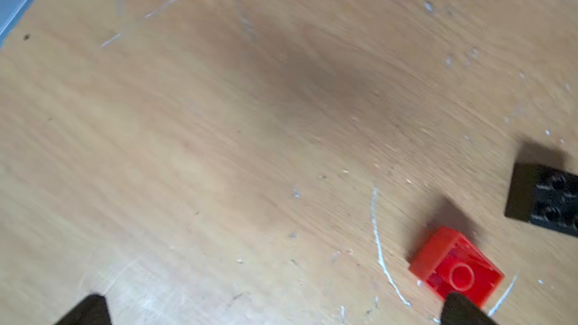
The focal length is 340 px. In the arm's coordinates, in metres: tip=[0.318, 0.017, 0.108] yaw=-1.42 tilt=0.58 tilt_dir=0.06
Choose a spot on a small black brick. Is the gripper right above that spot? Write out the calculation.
Small black brick: pixel (547, 201)
Going straight down, the gripper lands at: (256, 229)
Gap right in the image: about 0.159 m
Gap up in the image: about 0.017 m
Image right, in the arm's axes = (cos(yaw), sin(yaw)) = (cos(-1.42), sin(-1.42)) = (0.150, -0.989)
Image up, in the arm's axes = (-sin(yaw), cos(yaw)) = (0.989, 0.150)
Move = gap right * image right + gap up * image up = 0.159 * (0.150, -0.989) + 0.017 * (0.989, 0.150) = (0.041, -0.155) m
Goal = tip + move = (0.318, 0.017) + (0.041, -0.155) = (0.359, -0.138) m
Distance to move = sqrt(0.041^2 + (-0.155)^2) = 0.160 m
Lined up (within 0.02 m)? 0.160 >= 0.02, so no
